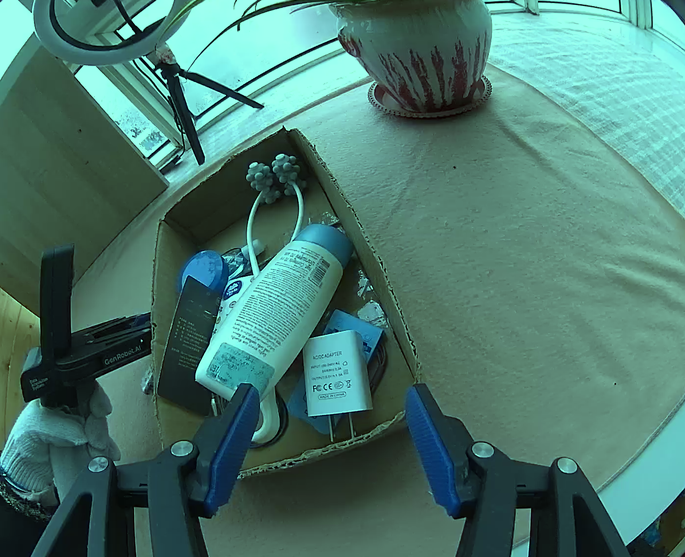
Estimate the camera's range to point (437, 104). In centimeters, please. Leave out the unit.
27.9
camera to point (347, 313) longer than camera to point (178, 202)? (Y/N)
N
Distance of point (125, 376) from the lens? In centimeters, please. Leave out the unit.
28.7
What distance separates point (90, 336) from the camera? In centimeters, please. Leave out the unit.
18.3
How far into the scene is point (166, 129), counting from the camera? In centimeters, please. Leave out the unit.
47.1
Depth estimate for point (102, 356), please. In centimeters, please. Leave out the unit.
15.8
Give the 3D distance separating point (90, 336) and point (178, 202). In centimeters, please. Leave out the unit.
15.8
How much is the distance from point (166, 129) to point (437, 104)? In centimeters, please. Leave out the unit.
49.4
